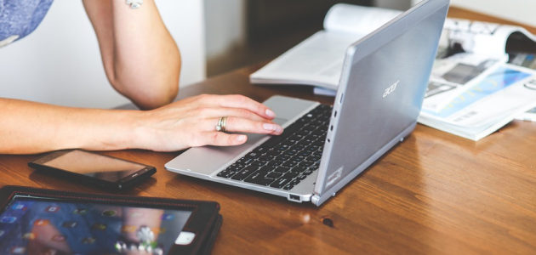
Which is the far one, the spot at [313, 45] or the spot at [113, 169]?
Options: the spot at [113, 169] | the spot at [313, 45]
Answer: the spot at [313, 45]
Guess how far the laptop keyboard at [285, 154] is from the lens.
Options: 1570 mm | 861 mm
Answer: 861 mm
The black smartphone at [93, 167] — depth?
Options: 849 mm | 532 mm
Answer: 849 mm
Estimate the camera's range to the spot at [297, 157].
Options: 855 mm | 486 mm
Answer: 855 mm
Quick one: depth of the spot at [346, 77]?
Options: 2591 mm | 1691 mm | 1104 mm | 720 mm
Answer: 720 mm
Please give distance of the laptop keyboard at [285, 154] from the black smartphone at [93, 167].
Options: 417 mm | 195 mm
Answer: 195 mm
